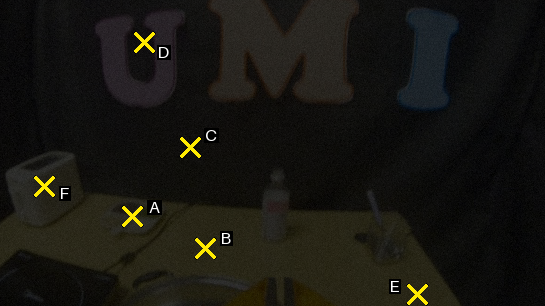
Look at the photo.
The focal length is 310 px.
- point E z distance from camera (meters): 0.487
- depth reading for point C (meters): 0.813
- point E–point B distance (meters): 0.478
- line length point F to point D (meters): 0.499
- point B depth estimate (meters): 0.651
